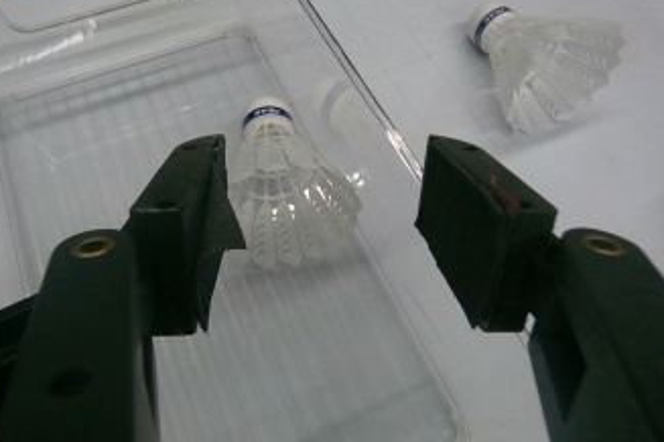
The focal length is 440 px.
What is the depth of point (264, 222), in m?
0.190
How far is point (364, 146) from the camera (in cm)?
23.5
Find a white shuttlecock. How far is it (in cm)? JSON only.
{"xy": [289, 193], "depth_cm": 18.7}
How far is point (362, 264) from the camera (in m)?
0.207
